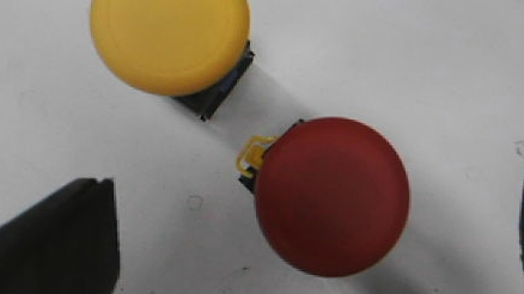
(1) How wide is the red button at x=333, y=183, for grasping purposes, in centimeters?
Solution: 3.8 centimeters
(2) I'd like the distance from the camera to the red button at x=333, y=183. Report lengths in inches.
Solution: 5.7 inches
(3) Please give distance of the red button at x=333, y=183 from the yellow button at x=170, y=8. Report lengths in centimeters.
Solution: 5.9 centimeters
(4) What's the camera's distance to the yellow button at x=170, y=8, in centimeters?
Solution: 14.5 centimeters
